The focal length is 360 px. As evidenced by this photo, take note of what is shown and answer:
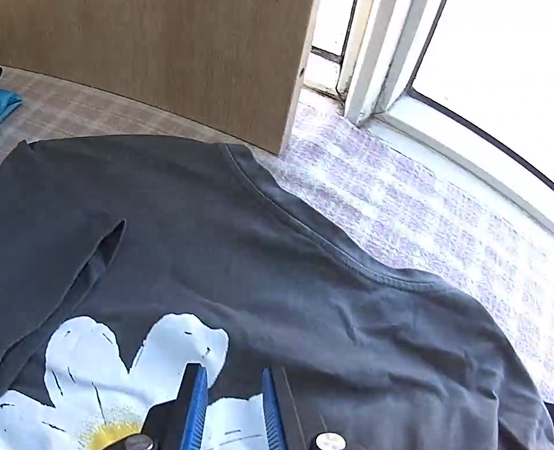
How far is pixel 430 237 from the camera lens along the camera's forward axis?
0.260 meters

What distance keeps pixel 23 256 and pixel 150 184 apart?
0.096 meters

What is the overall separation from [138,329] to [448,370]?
175 millimetres

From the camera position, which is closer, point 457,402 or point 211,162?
point 457,402

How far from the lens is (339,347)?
18.2 cm

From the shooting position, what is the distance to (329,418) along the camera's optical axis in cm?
15.7

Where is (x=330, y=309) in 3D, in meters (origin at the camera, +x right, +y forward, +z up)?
(0.030, 0.195, -0.046)

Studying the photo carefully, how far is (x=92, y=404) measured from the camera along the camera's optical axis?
0.154m

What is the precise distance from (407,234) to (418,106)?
0.469 ft

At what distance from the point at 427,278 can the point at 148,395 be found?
0.181 m

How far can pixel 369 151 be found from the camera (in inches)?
11.76

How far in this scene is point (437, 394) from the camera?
0.168 m

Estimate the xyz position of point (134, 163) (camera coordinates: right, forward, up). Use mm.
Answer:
(-97, 236, 45)

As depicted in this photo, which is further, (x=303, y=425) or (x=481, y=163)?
(x=481, y=163)

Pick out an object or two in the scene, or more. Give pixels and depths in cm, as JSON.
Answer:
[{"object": "wooden panel", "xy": [126, 7], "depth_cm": 24.4}, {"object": "dark grey T-shirt", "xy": [292, 266], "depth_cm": 20.7}]

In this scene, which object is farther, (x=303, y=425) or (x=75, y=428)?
(x=75, y=428)

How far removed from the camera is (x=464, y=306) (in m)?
0.198

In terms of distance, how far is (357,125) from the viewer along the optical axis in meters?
0.314
